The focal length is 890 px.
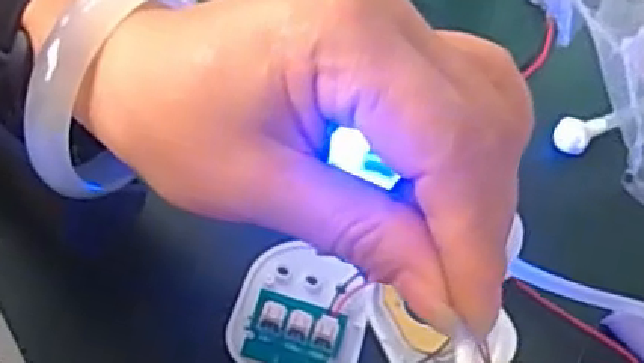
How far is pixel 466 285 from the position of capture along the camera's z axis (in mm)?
208

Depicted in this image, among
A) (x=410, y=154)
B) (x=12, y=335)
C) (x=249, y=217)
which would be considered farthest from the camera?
(x=12, y=335)

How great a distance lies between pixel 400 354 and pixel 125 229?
0.384 feet

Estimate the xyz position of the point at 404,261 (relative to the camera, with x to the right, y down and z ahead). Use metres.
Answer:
(0.019, 0.019, 0.212)

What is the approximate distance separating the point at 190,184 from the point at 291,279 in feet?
0.433

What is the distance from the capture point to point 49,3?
9.97 inches

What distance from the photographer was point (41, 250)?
339 mm

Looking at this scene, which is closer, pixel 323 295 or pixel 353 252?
pixel 353 252

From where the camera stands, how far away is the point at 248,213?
22.2 centimetres

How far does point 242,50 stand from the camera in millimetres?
207

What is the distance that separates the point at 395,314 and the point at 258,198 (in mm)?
141

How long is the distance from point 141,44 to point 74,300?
14.0cm

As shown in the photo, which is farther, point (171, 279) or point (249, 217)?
point (171, 279)

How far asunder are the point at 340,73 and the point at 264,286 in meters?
0.161

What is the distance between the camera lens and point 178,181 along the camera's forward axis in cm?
22.5

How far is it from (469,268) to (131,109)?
0.093m

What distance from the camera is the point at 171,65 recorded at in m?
0.219

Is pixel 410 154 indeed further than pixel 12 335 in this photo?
No

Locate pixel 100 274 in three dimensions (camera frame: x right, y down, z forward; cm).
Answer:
(-8.7, 3.6, 34.0)

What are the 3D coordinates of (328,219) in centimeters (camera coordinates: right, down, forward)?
(0.1, 0.9, 21.6)

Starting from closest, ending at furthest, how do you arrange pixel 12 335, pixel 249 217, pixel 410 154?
pixel 410 154, pixel 249 217, pixel 12 335

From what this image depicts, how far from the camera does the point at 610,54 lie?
36.9 cm

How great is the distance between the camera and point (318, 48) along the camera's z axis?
0.200m
